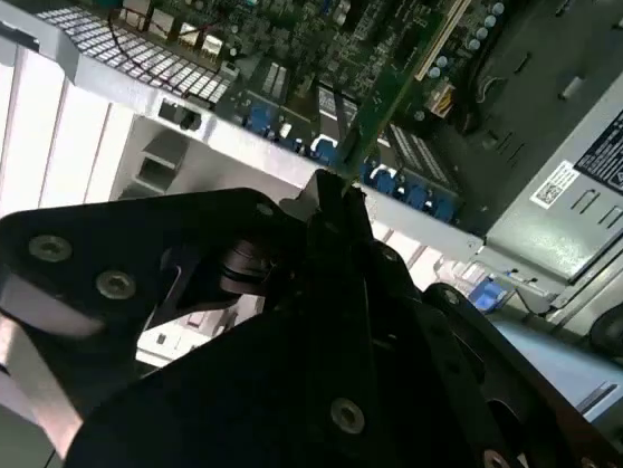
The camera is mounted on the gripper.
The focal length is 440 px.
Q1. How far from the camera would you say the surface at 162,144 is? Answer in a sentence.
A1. The surface at 162,144 appears at a camera distance of 38.3 cm.

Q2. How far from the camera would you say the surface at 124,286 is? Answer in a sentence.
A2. The surface at 124,286 appears at a camera distance of 7.2 cm.

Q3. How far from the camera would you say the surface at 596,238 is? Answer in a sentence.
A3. The surface at 596,238 appears at a camera distance of 24.4 cm.

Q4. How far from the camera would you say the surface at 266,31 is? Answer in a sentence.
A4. The surface at 266,31 appears at a camera distance of 32.6 cm.

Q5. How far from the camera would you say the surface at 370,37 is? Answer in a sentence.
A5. The surface at 370,37 appears at a camera distance of 32.8 cm.

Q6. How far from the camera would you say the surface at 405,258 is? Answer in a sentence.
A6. The surface at 405,258 appears at a camera distance of 45.0 cm.

